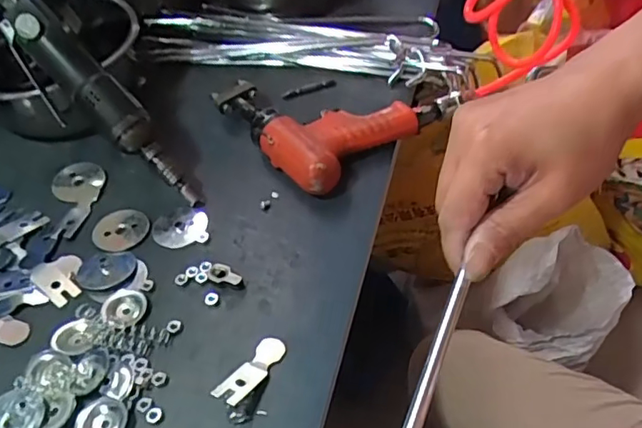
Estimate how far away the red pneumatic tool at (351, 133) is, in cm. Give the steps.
Opposite edges: (212, 94), (456, 108)
Actual size across the view ~ 25.3 cm
Size in the image = sqrt((456 - 212)**2 + (108 - 94)**2) = 244 px
Focal length ~ 550 px
Distance = focal length * actual size / size in the image = 550 * 25.3 / 244 = 57.0 cm
